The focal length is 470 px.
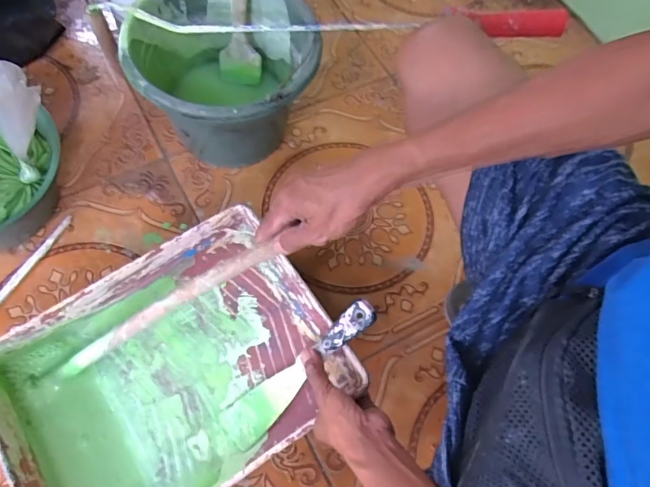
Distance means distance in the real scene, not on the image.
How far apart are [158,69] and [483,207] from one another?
0.497 metres

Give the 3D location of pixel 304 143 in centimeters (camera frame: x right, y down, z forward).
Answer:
(-3.4, -15.3, 75.4)

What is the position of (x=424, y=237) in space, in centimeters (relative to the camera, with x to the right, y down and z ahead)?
(14.4, -0.6, 69.8)

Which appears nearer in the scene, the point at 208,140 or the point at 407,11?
the point at 208,140

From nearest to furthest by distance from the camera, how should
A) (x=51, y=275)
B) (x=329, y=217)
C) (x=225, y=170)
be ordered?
1. (x=329, y=217)
2. (x=51, y=275)
3. (x=225, y=170)

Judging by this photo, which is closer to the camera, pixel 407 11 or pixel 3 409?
pixel 3 409

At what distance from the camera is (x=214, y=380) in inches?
20.50

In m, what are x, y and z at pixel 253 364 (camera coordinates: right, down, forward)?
(-0.082, 0.140, 0.522)

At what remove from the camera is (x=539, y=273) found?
412mm

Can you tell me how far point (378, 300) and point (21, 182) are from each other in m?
0.492

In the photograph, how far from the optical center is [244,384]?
1.685 ft

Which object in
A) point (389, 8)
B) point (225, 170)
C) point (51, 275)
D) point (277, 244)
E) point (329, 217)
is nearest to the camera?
point (329, 217)

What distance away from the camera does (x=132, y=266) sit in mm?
542

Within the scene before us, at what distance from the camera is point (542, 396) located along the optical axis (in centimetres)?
29.4

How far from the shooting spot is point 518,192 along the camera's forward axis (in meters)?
0.444

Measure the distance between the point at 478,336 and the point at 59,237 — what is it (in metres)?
0.560

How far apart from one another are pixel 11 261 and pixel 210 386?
34.4cm

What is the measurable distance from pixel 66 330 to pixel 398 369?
0.422m

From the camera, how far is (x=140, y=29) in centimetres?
62.7

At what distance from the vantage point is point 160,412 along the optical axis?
514 millimetres

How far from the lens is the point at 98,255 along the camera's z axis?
2.082ft

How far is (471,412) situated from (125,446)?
379mm
